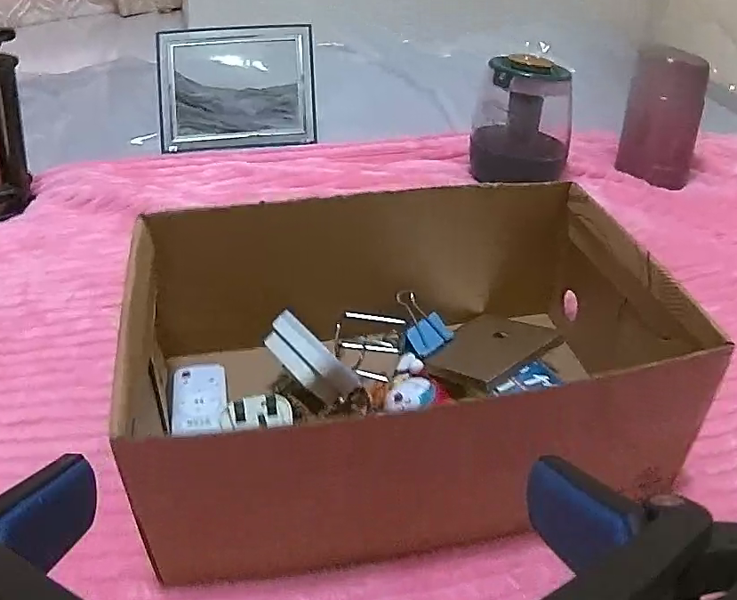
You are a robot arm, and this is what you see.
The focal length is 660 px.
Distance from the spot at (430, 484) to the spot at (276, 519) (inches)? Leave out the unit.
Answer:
3.2
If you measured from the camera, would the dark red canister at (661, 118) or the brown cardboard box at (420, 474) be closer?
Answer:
brown cardboard box
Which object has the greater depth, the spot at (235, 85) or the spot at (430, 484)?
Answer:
spot at (235, 85)
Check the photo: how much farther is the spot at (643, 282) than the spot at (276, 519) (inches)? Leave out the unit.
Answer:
4.0
